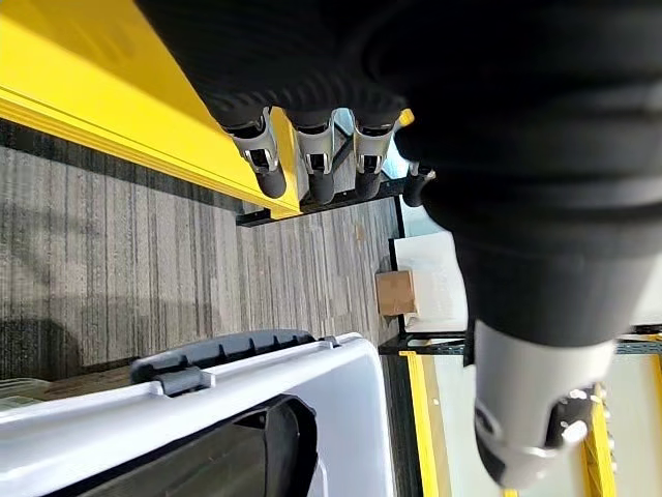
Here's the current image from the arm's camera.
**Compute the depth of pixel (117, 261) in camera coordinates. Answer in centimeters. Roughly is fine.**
53 centimeters

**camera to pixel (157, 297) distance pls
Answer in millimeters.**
580 millimeters

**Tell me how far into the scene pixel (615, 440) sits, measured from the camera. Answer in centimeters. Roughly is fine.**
131 centimeters

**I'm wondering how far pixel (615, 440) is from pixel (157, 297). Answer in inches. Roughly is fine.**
69 inches

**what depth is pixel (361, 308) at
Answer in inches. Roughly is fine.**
53 inches

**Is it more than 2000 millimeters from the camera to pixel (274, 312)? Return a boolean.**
false

